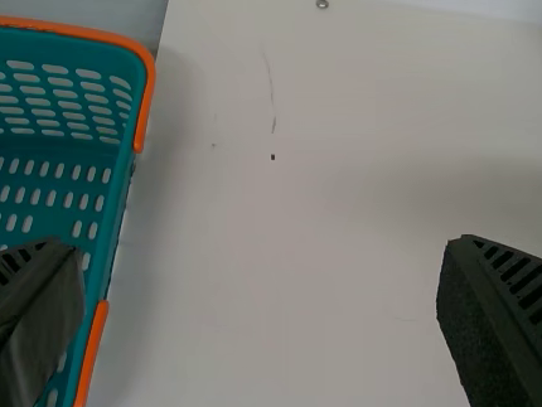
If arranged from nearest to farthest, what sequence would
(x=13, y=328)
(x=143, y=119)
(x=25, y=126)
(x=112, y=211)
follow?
(x=13, y=328) → (x=112, y=211) → (x=143, y=119) → (x=25, y=126)

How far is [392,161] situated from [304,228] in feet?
0.390

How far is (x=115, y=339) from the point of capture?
39.7cm

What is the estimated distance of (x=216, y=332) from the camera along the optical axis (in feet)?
1.336

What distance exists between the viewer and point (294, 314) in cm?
41.9

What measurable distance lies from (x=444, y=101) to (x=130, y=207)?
1.132 ft

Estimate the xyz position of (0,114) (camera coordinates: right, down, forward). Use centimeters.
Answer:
(-30.6, -10.1, 56.9)

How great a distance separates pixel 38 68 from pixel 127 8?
164mm

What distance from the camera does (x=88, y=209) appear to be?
0.593 m

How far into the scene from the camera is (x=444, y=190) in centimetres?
48.3

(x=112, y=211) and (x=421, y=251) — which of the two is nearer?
(x=112, y=211)

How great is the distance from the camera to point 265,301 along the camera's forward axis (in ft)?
1.383

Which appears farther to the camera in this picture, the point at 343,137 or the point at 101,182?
the point at 101,182

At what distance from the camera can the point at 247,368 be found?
0.398 m

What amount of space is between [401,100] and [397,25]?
0.342ft

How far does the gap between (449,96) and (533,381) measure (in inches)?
19.97

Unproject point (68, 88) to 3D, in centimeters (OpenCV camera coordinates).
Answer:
(-21.3, -12.1, 52.8)

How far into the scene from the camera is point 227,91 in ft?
1.655

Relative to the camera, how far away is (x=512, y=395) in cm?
7.5

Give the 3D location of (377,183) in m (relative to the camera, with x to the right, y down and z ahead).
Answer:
(0.105, -0.020, 0.479)

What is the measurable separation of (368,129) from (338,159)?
0.051 m

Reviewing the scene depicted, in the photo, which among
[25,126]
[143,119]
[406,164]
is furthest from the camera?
[25,126]

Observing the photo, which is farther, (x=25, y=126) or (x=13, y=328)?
(x=25, y=126)
